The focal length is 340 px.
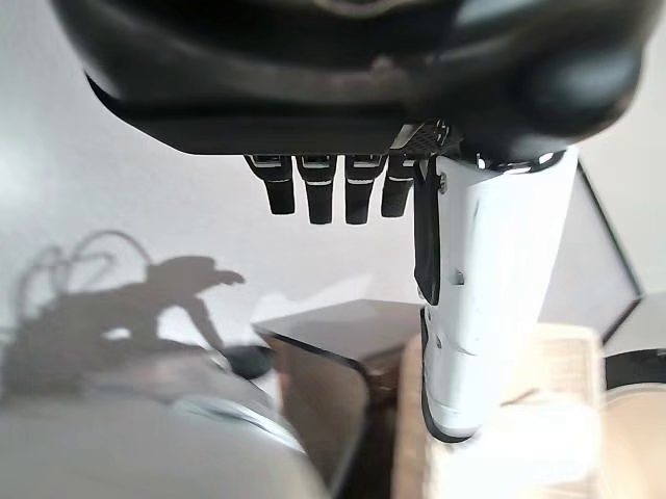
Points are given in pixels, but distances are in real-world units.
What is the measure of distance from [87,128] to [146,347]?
372 mm

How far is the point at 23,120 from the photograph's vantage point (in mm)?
513

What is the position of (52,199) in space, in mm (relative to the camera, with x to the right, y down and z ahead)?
(-441, -68, 511)

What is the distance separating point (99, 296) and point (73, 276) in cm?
4.7

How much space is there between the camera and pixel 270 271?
64.8 centimetres

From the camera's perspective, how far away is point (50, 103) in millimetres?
536

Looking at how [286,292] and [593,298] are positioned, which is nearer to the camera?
[286,292]

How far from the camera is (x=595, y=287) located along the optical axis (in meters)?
1.073

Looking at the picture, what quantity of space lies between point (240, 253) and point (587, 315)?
1.026 metres

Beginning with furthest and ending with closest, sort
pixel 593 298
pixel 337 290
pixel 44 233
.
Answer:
pixel 593 298 > pixel 337 290 > pixel 44 233

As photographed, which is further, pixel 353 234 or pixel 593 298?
pixel 593 298

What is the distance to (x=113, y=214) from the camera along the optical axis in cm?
54.6

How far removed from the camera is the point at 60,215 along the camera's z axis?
1.679ft

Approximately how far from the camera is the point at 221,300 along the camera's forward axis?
1.959 feet

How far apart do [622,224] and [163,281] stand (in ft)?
4.400

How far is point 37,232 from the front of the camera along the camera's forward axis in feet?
1.619

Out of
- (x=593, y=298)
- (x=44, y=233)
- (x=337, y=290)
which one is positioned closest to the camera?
(x=44, y=233)

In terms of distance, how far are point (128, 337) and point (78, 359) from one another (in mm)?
66

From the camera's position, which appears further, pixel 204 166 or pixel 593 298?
pixel 593 298

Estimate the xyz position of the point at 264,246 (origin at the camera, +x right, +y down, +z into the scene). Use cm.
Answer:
(-15.1, 0.6, 65.4)

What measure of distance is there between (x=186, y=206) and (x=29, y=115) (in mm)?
260

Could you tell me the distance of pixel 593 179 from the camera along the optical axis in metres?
1.120

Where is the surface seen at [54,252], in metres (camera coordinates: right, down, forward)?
(-0.427, 0.013, 0.498)
